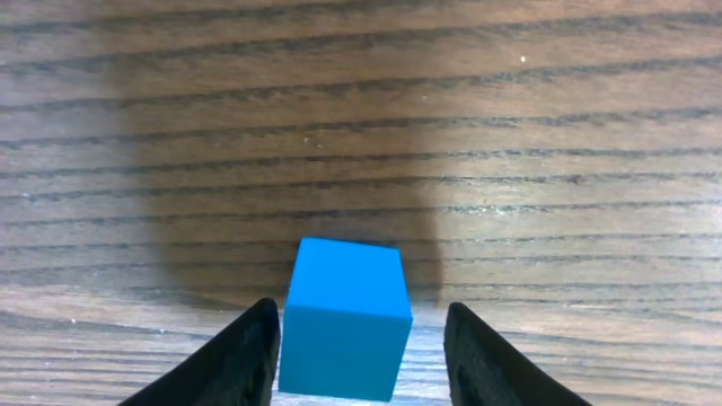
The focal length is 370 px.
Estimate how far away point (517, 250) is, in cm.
9.9
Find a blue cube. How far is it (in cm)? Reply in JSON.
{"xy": [346, 316], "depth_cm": 7.6}
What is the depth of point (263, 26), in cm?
7.7
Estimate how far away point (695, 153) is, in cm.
8.9
